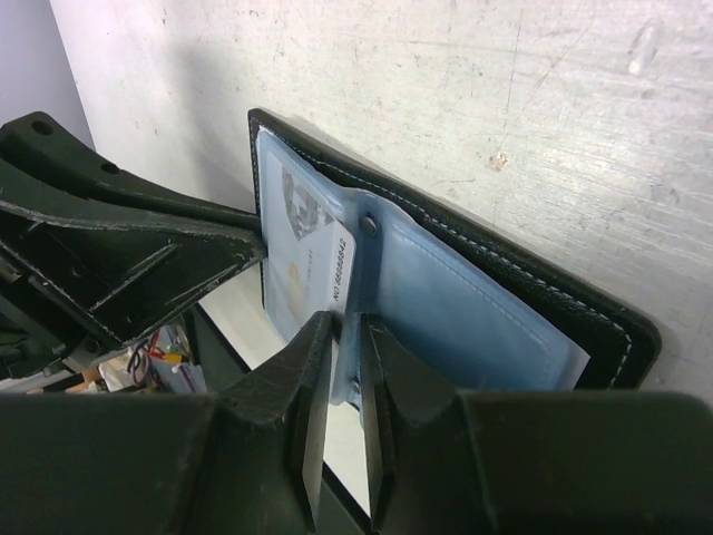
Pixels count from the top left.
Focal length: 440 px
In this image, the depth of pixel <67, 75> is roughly 23.0 in.
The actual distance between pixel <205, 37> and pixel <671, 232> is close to 7.6 in.
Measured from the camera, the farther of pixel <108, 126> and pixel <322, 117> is pixel <108, 126>.
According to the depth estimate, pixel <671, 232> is 2.8 in from the camera.
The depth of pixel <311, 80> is 5.5 in.
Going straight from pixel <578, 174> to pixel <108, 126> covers 19.6 in.
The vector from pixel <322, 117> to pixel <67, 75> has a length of 24.4 in.
